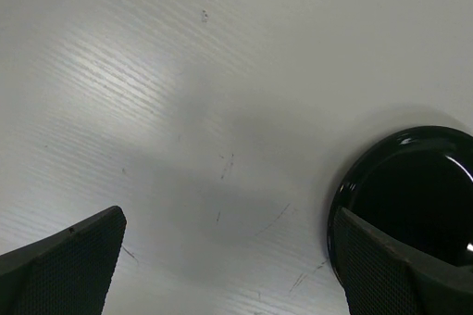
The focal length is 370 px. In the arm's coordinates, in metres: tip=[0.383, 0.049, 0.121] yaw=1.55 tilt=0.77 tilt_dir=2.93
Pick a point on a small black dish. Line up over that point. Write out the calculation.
Small black dish: at (428, 185)
Spot straight below the gripper: (206, 176)
Offset right in the image ≈ 0.165 m
Offset up in the image ≈ -0.008 m
Image right, in the arm's axes = (cos(yaw), sin(yaw)) = (cos(1.55), sin(1.55)) = (0.021, 1.000)
Image up, in the arm's axes = (-sin(yaw), cos(yaw)) = (-1.000, 0.021)
Move = offset right × image right + offset up × image up = 0.165 × (0.021, 1.000) + (-0.008) × (-1.000, 0.021) = (0.011, 0.165) m
Target = tip + move = (0.383, 0.049) + (0.011, 0.165) = (0.394, 0.214) m
Length of the move = √(0.011² + 0.165²) = 0.165 m
Already lined up (within 0.02 m)? 0.165 ≥ 0.02, so no
